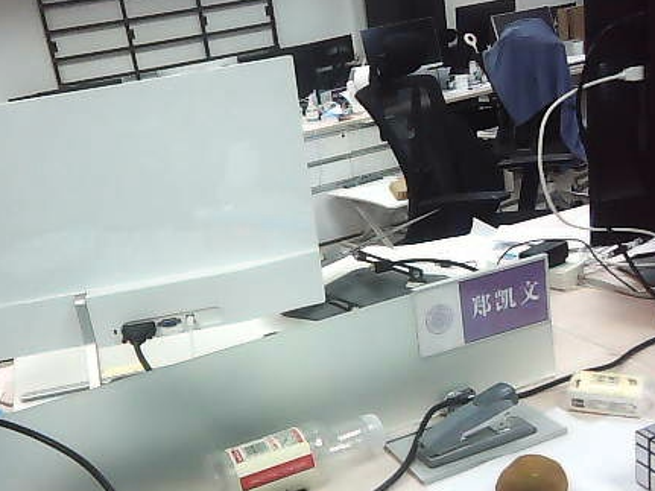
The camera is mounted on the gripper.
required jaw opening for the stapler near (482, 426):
2 in.
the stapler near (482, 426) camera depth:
30 in.
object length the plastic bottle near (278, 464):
8 in.
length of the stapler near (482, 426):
4 in.
